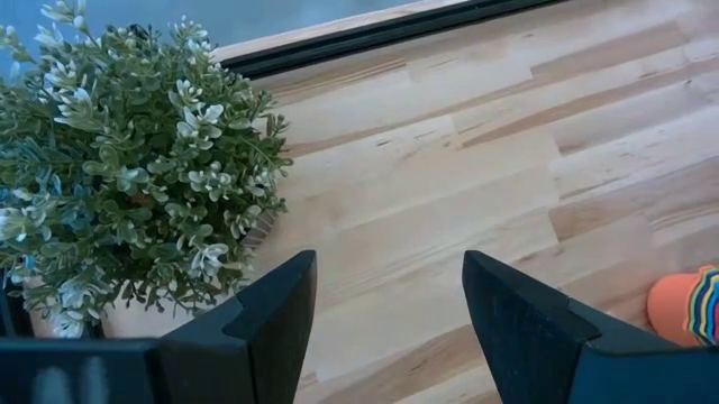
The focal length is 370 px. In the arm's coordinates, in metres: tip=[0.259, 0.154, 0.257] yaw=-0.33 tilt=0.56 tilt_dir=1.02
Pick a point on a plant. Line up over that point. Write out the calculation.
Plant: at (143, 140)
Where the gripper would land: (338, 274)
Gap right in the picture ~ -0.101 m
Gap up in the picture ~ 0.057 m
Picture right, in the arm's axes = (cos(yaw), sin(yaw)) = (cos(-0.33), sin(-0.33)) = (0.946, -0.324)
Picture up, in the arm's axes = (-sin(yaw), cos(yaw)) = (0.324, 0.946)
Move = gap right * picture right + gap up * picture up = -0.101 * (0.946, -0.324) + 0.057 * (0.324, 0.946) = (-0.077, 0.087) m
New position = tip + move = (0.259, 0.154) + (-0.077, 0.087) = (0.182, 0.241) m
Length of the move = sqrt((-0.077)**2 + 0.087**2) = 0.116 m
Lined up to begin with (within 0.02 m)? 0.116 >= 0.02, so no
